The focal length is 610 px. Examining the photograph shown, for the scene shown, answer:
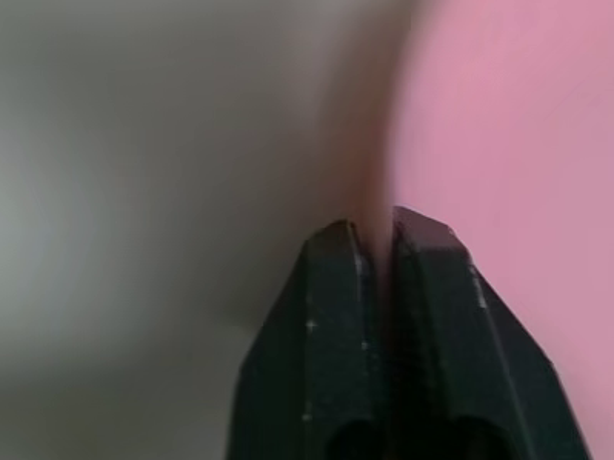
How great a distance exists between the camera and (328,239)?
0.269ft

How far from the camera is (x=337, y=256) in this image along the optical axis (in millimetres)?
78

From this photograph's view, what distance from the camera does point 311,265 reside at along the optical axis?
76 millimetres

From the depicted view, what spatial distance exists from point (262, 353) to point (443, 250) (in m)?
0.027

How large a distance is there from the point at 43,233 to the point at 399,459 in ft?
0.182

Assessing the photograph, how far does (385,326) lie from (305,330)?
1.5cm

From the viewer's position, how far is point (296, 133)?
0.103m

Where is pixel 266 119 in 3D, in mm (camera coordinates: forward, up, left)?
(101, 19, 7)

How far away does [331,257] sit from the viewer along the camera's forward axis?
0.078 m

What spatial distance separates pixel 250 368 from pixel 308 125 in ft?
0.167

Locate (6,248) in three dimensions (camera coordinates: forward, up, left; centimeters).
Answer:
(8.2, -0.2, 4.1)

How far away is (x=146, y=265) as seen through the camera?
0.089m

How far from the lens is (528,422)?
6.1 cm

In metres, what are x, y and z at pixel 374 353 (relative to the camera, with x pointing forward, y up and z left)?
(0.067, -0.013, -0.007)

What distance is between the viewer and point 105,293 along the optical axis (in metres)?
0.087

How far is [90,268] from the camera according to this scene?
8.6cm
